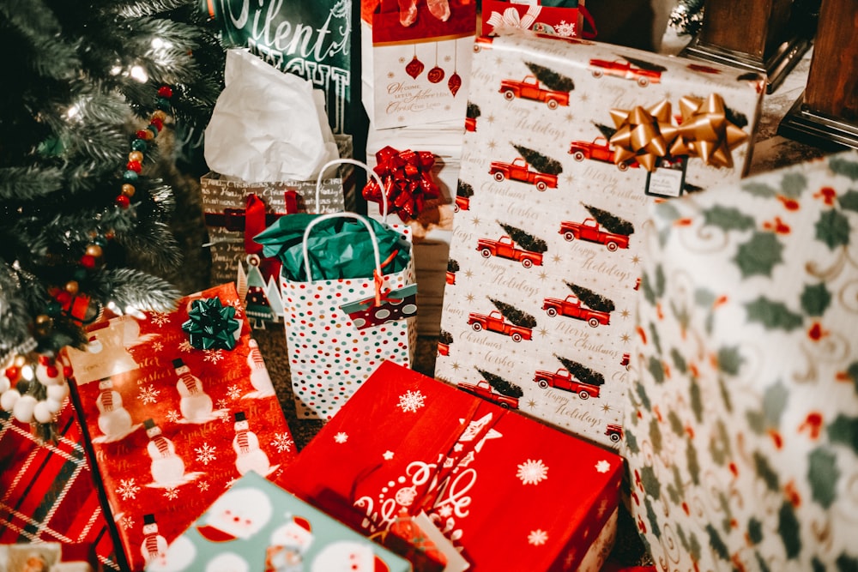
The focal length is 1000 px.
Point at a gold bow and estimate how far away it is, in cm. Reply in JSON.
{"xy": [707, 131], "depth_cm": 112.5}
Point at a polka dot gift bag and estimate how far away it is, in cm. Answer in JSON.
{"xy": [343, 301], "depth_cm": 136.3}
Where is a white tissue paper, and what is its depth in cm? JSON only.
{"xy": [268, 124], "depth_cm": 154.9}
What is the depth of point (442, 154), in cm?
150.0
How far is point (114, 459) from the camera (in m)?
1.31
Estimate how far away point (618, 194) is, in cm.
121.7
